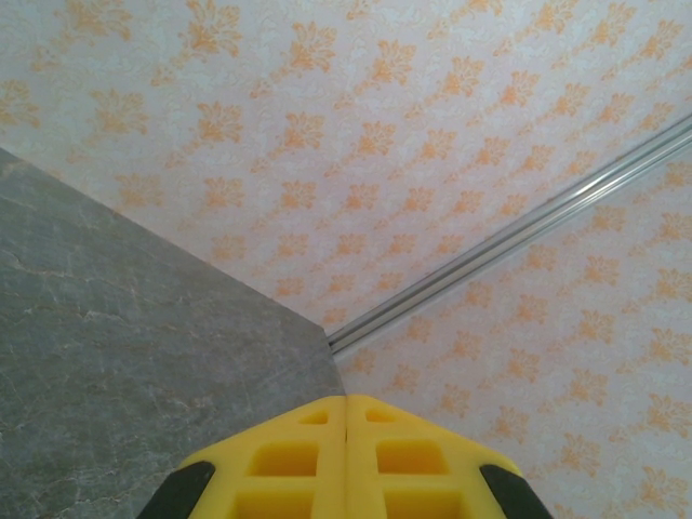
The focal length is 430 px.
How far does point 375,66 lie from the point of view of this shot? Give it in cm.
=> 46.0 centimetres.
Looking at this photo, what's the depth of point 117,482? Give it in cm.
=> 31.0 centimetres.
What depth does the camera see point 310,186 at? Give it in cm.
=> 55.7 centimetres.
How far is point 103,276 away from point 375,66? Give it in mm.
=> 355 millimetres.
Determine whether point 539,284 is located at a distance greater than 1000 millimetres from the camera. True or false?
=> False.
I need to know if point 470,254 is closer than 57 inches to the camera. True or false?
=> True.
